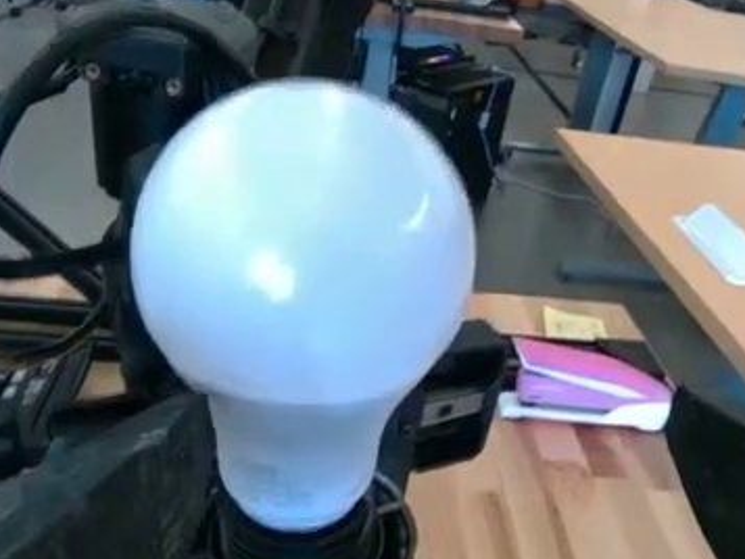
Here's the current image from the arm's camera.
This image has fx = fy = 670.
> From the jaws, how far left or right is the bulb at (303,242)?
left by 23 millimetres
